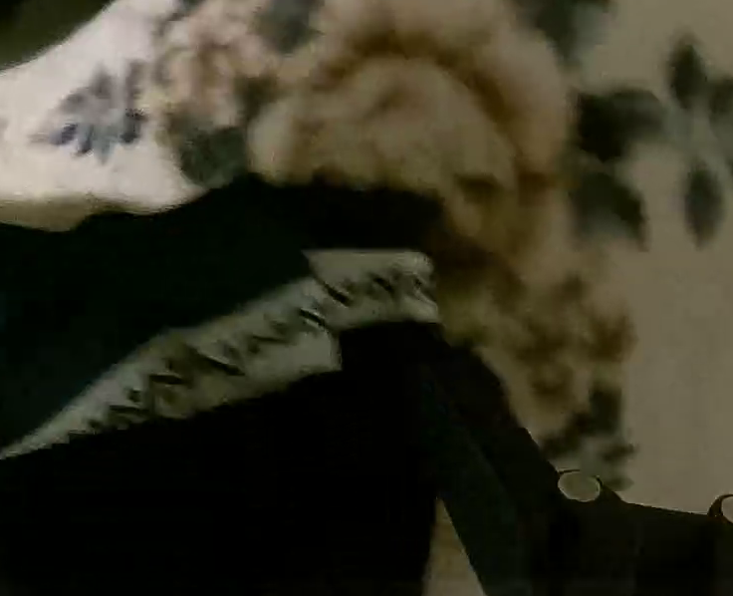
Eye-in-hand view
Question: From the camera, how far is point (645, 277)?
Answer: approximately 15.6 cm

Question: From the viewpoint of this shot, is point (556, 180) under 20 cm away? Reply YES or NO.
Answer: YES

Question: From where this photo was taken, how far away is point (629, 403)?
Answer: approximately 15.5 cm

